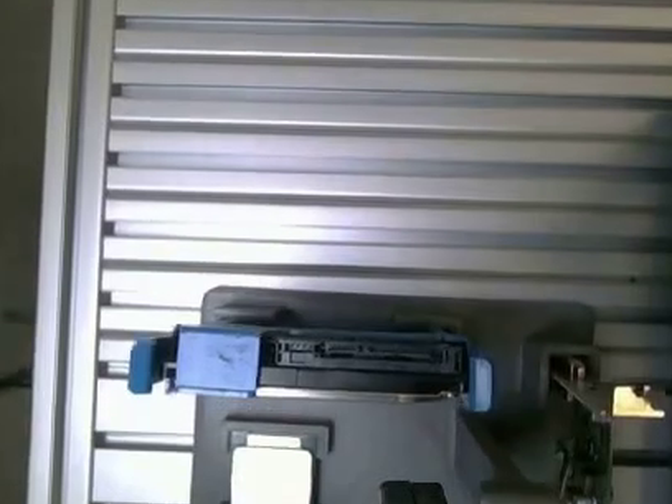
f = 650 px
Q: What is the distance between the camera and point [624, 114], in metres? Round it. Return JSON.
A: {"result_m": 0.36}
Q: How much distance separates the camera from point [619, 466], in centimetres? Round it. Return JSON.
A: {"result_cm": 35}
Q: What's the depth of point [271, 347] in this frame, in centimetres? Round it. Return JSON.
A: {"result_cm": 21}
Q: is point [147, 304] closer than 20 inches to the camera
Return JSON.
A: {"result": true}
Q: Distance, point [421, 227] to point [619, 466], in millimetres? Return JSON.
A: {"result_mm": 173}
